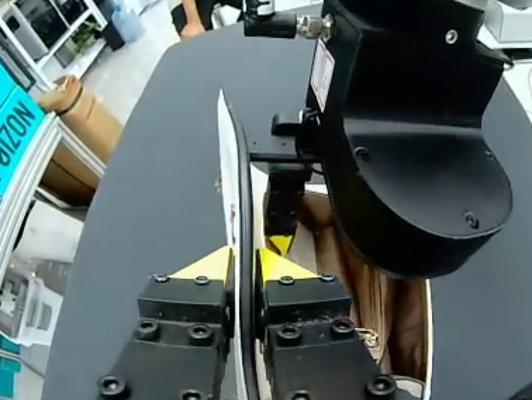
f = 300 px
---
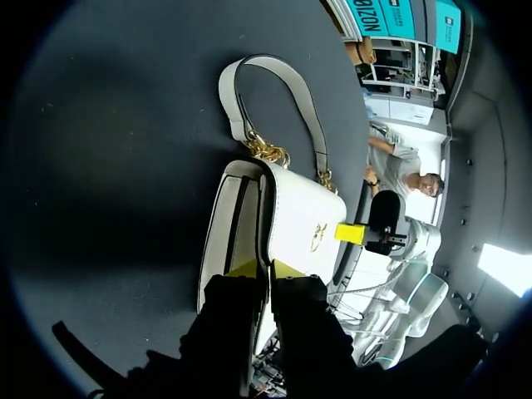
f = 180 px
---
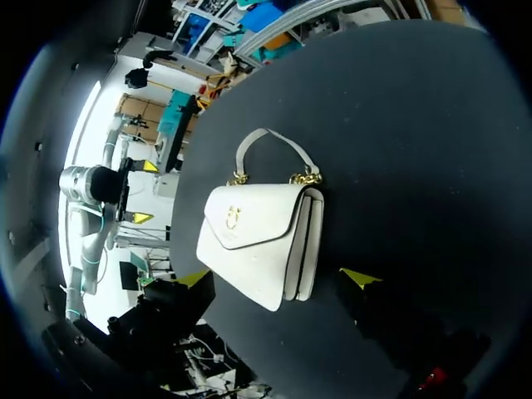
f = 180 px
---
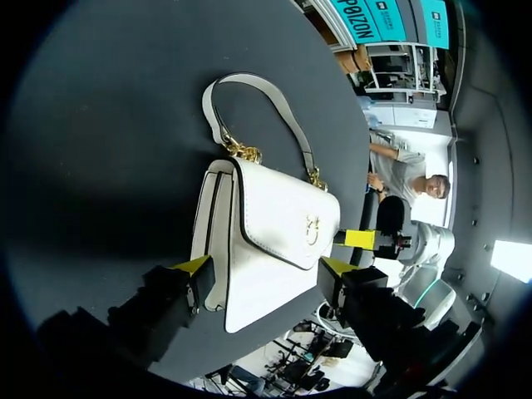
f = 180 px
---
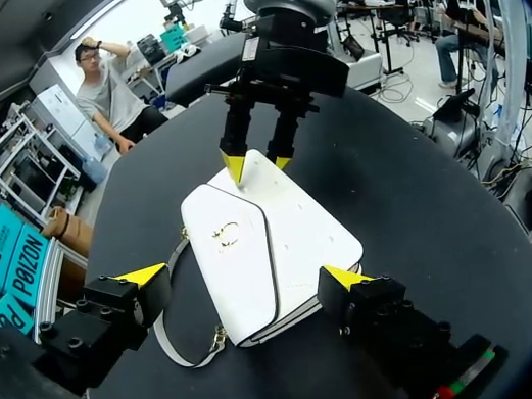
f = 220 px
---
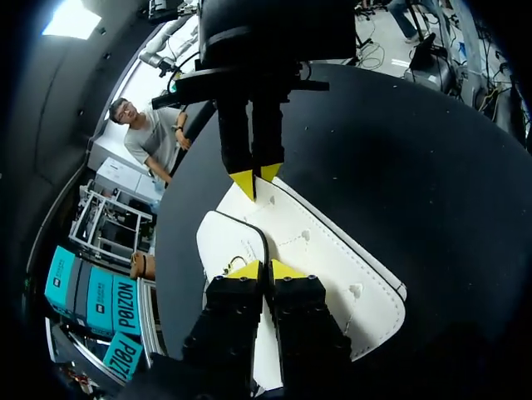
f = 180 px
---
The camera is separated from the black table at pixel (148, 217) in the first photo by 41 cm.
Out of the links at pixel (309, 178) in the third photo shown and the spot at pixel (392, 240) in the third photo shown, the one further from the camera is the links at pixel (309, 178) in the third photo shown.
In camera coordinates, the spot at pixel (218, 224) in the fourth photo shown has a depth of 12 cm.
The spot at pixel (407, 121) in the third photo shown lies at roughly 13 cm from the camera.
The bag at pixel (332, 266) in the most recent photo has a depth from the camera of 9 cm.
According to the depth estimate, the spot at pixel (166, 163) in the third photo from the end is 12 cm from the camera.
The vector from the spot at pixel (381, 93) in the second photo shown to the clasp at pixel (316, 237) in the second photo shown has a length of 419 cm.
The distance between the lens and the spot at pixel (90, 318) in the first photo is 35 cm.
